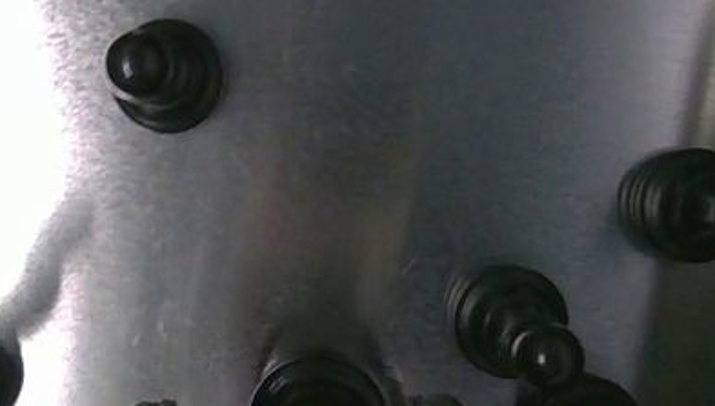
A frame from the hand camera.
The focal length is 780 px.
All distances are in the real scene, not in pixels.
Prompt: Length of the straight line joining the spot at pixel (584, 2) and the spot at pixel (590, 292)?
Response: Roughly 42 mm.

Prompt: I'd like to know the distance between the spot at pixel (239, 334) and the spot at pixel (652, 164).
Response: Roughly 64 mm.

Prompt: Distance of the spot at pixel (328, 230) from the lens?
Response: Roughly 114 mm.

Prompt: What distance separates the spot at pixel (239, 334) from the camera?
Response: Roughly 115 mm.

